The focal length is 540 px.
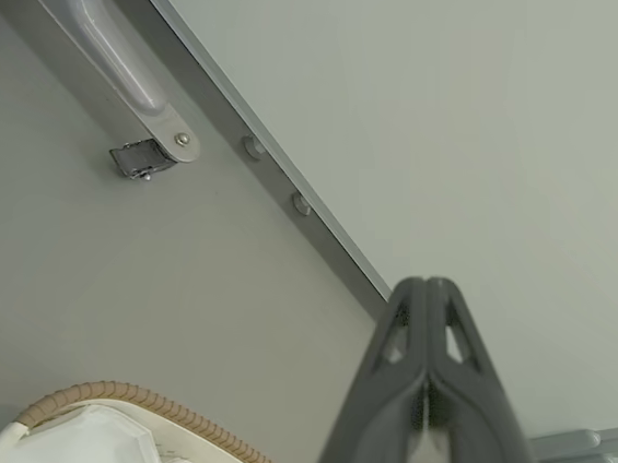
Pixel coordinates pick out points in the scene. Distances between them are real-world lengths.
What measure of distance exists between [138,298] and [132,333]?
0.04m

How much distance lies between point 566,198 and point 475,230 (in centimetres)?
12.1

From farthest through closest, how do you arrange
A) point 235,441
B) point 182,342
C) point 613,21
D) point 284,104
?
1. point 284,104
2. point 182,342
3. point 613,21
4. point 235,441

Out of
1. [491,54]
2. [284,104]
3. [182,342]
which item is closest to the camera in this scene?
[491,54]

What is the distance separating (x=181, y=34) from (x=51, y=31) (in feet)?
0.43

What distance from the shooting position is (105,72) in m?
0.56

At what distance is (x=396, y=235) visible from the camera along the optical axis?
0.72m

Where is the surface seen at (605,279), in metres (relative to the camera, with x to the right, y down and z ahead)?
(0.381, 0.059, 0.629)

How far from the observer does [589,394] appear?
754 mm

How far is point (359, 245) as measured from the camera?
751 mm

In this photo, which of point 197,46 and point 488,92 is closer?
point 488,92

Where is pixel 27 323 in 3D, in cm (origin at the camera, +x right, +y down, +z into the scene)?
(-23.8, 8.0, 50.2)

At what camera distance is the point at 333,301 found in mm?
798

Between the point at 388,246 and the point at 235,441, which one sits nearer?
the point at 235,441

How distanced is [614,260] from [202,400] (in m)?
0.51

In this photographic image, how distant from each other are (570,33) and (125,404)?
1.644 feet

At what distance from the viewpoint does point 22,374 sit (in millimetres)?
483

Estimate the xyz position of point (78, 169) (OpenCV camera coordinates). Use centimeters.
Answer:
(-22.7, -6.2, 59.0)

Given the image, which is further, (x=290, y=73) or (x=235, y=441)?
(x=290, y=73)

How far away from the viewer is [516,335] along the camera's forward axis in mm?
740

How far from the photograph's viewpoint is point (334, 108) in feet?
2.11

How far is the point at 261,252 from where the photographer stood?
0.73 m

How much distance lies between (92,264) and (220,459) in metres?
0.24
